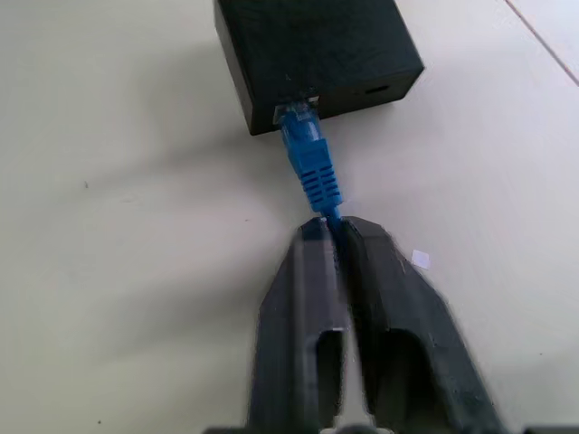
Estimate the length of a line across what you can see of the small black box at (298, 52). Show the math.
Physical span ≈ 5.3 cm
Edge pixels: (229, 69), (405, 26)
Span in the image = sqrt((405 - 229)^2 + (69 - 26)^2) = 181 px
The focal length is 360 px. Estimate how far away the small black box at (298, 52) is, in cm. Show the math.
Distance from the camera = focal length * physical span / span in the image = 360 * 5.3 / 181 = 10.5 cm
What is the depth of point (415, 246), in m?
0.106
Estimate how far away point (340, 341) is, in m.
0.064
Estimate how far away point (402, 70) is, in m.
0.100
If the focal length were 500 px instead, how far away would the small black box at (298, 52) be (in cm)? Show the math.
Distance from the camera = focal length * physical span / span in the image = 500 * 5.3 / 181 = 14.6 cm
